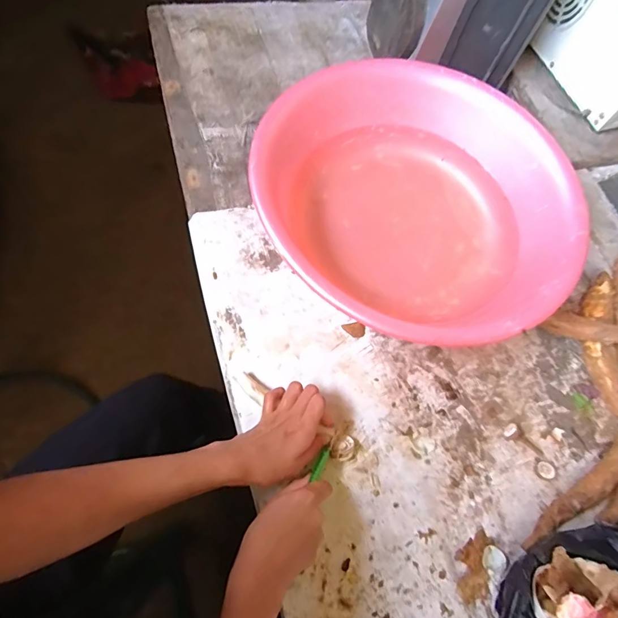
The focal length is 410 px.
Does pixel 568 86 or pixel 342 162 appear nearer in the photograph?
pixel 342 162

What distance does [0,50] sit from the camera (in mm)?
1363

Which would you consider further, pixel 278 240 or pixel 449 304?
pixel 449 304

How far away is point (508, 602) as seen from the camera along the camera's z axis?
1.286ft

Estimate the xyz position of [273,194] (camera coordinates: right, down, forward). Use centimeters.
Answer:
(-4.4, -13.9, 50.0)

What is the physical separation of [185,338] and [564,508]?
0.93 m

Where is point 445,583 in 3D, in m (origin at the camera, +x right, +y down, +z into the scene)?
(0.144, 0.289, 0.434)

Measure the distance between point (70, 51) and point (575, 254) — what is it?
167.7 cm

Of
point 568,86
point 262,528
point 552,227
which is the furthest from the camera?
point 568,86

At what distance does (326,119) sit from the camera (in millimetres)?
584

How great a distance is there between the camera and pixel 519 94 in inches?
29.00

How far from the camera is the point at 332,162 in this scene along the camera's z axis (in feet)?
1.98

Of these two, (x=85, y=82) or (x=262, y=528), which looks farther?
(x=85, y=82)

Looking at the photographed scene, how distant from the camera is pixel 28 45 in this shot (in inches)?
54.50

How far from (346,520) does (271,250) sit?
347mm

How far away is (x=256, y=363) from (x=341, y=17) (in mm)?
701

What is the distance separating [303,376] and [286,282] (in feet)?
0.42

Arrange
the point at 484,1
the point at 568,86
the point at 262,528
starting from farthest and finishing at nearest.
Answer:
the point at 568,86 > the point at 484,1 > the point at 262,528

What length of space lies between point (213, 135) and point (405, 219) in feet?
1.05

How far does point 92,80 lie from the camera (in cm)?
138.9

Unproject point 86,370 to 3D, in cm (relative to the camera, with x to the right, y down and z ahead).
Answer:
(-56.1, 15.5, 103.8)

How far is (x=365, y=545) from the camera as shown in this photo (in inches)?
17.29

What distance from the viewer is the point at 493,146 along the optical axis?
1.968 ft
